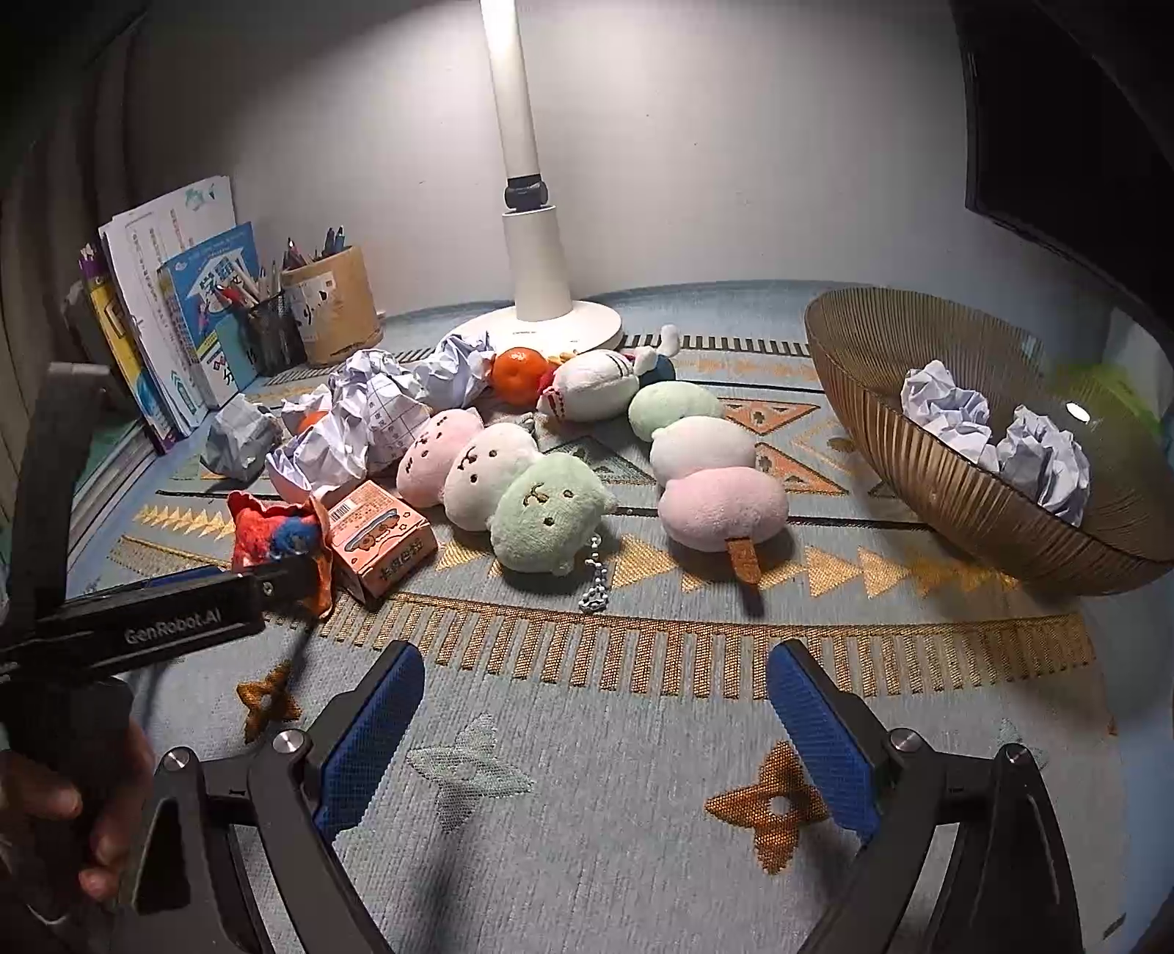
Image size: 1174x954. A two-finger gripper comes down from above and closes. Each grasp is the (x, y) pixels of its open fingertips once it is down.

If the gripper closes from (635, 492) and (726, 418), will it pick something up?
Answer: Yes

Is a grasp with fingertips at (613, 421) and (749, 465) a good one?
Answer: No

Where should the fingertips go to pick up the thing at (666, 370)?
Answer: [[616, 473], [727, 415]]

